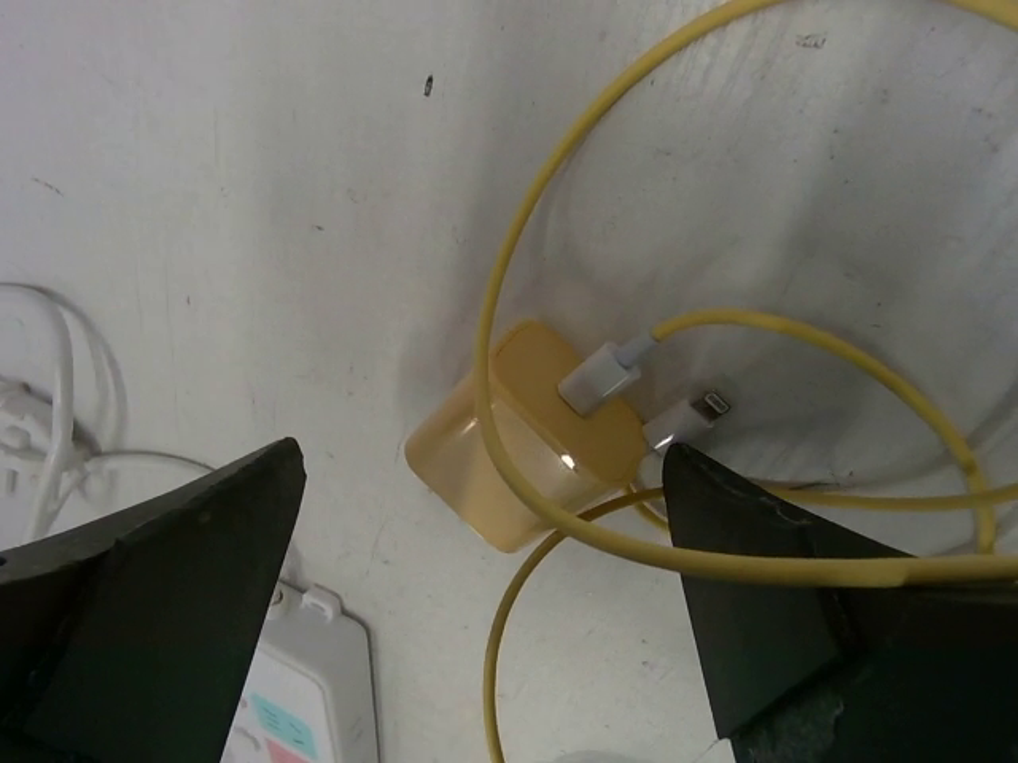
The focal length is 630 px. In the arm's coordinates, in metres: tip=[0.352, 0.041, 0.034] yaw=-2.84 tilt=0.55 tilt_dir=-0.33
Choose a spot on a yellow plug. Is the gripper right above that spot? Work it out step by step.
Yellow plug: pixel (578, 460)
Spot straight below the gripper: (483, 460)
Gap right in the picture ≈ 0.025 m
Gap up in the picture ≈ 0.012 m
Picture right, in the arm's axes = (cos(yaw), sin(yaw)) = (cos(-2.84), sin(-2.84)) = (-0.955, -0.297)
Picture up, in the arm's axes = (-sin(yaw), cos(yaw)) = (0.297, -0.955)
Move = gap right × picture right + gap up × picture up = 0.025 × (-0.955, -0.297) + 0.012 × (0.297, -0.955) = (-0.020, -0.019) m
Target = tip + move = (0.352, 0.041) + (-0.020, -0.019) = (0.332, 0.022) m
Length of the move = √((-0.020)² + (-0.019)²) = 0.028 m
Lined up (within 0.02 m)? 0.028 ≥ 0.02, so no
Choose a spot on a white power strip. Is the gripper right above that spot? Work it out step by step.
White power strip: pixel (306, 711)
Spot straight below the gripper: (483, 460)
Gap right in the picture ≈ -0.083 m
Gap up in the picture ≈ -0.159 m
Picture right, in the arm's axes = (cos(yaw), sin(yaw)) = (cos(-2.84), sin(-2.84)) = (-0.955, -0.297)
Picture up, in the arm's axes = (-sin(yaw), cos(yaw)) = (0.297, -0.955)
Move = gap right × picture right + gap up × picture up = -0.083 × (-0.955, -0.297) + (-0.159) × (0.297, -0.955) = (0.032, 0.176) m
Target = tip + move = (0.352, 0.041) + (0.032, 0.176) = (0.384, 0.217) m
Length of the move = √(0.032² + 0.176²) = 0.179 m
Lined up (within 0.02 m)? 0.179 ≥ 0.02, so no
